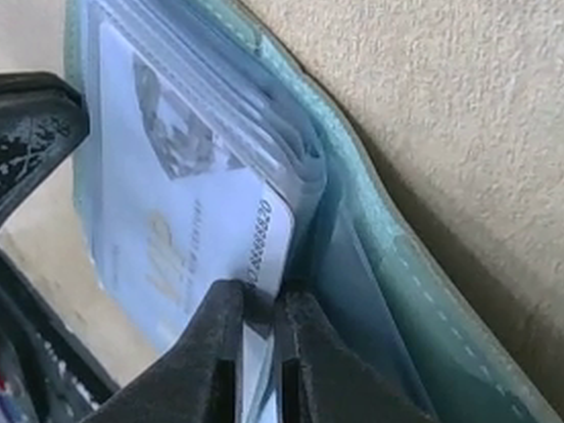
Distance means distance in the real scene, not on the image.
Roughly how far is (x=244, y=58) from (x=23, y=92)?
0.06m

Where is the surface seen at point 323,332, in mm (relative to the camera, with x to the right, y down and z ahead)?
(6, 17, 114)

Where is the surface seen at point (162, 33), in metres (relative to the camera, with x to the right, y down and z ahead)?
(-0.021, -0.031, 0.140)

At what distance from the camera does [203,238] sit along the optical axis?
0.506 ft

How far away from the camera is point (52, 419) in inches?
16.60

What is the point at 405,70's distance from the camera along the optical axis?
11.0cm

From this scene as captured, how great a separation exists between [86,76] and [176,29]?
0.04 metres

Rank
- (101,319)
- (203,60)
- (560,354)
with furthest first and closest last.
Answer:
(101,319) > (203,60) > (560,354)

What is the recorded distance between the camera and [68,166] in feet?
0.83

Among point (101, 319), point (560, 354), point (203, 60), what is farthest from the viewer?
point (101, 319)

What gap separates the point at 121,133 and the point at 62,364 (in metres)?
0.23

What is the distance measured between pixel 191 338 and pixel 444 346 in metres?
0.04

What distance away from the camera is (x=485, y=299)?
115mm

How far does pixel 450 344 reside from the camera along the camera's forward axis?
114 millimetres

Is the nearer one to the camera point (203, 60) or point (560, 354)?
point (560, 354)

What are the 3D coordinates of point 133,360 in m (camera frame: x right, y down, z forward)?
(-0.052, 0.052, 0.278)

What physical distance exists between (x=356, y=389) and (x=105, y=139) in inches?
4.00

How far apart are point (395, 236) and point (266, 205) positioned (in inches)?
0.92

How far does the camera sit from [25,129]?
0.17 metres

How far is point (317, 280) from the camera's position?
0.14m

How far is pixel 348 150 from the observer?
0.397ft
